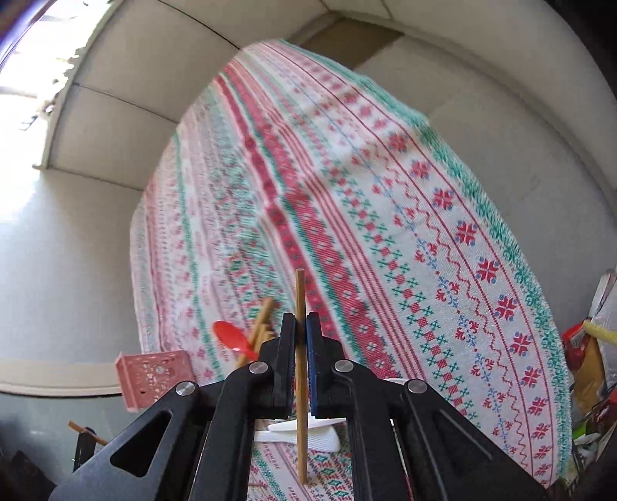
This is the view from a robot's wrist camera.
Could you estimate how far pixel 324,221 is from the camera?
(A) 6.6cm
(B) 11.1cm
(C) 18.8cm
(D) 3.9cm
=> (C)
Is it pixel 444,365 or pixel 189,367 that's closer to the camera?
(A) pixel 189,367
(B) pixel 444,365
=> (B)
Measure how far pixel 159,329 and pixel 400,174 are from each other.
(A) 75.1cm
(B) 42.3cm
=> (B)
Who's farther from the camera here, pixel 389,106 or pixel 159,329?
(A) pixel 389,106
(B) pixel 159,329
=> (B)
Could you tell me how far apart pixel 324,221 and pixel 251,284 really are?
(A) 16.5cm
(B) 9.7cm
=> (B)
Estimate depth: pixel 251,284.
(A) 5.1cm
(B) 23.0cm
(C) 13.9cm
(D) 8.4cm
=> (B)
